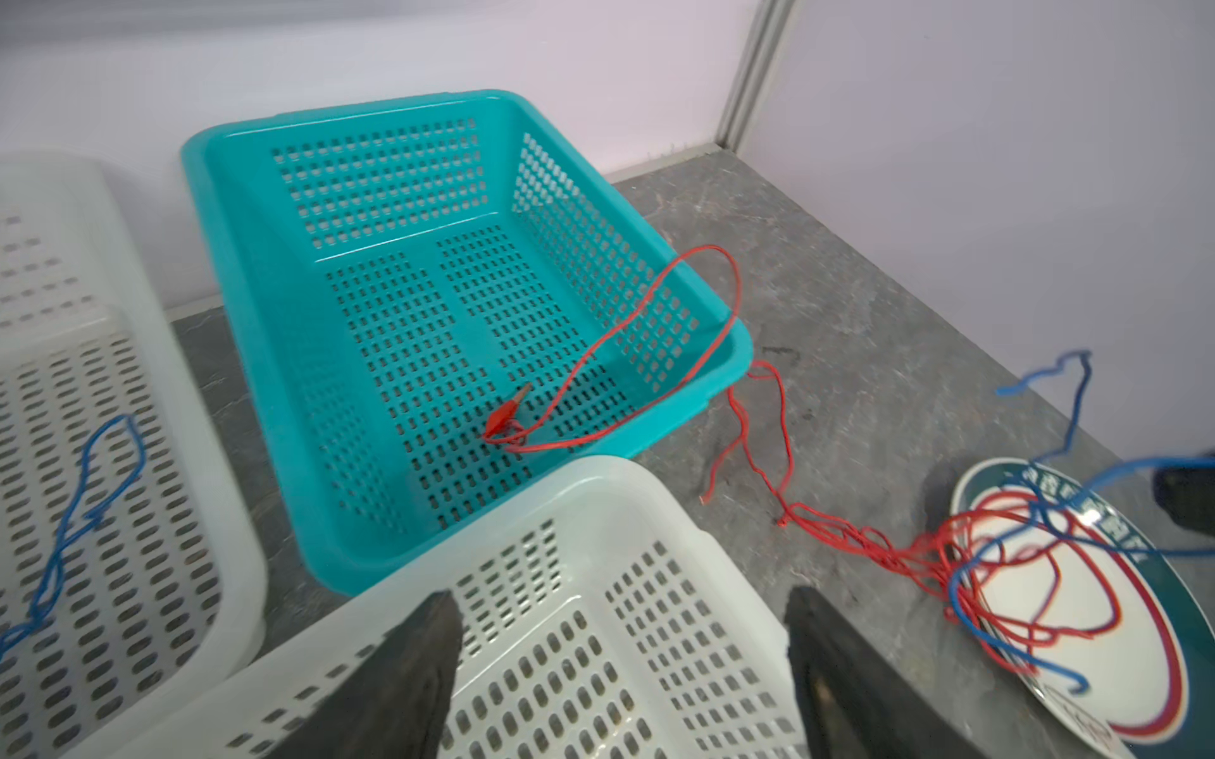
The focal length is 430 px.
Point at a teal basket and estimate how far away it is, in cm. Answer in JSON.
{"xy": [428, 251], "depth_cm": 41.9}
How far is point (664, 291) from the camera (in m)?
0.322
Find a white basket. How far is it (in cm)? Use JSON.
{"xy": [154, 625], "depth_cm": 22.8}
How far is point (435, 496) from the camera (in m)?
0.293
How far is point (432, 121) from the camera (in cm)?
38.0
